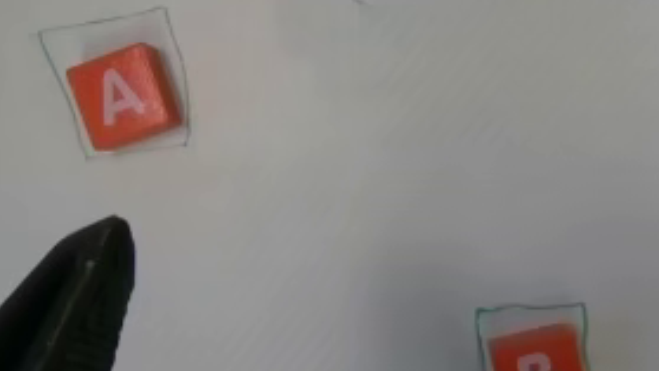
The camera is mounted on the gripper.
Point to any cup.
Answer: I don't see the cup anywhere in the frame.
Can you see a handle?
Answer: no
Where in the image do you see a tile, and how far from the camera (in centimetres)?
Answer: (x=124, y=98), 27.2 cm
